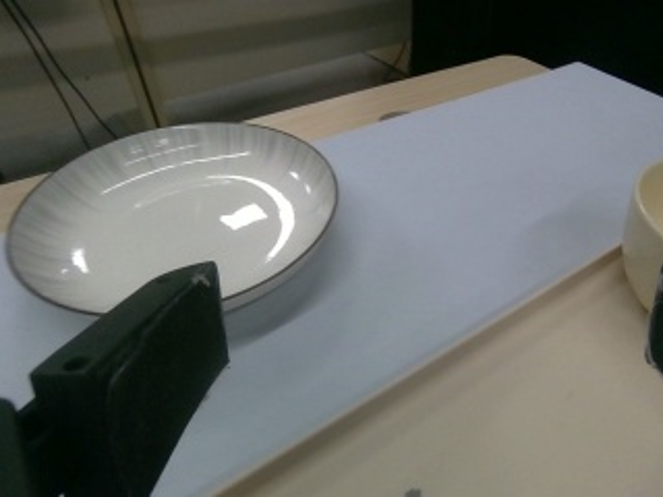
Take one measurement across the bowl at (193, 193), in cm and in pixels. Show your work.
Real span ≈ 17.5 cm
Edges: (10, 223), (333, 213)
Apparent span = √((333 − 10)² + (223 − 213)²) = 323 px
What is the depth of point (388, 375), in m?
0.219
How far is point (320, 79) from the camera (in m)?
1.741
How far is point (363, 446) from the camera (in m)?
0.190
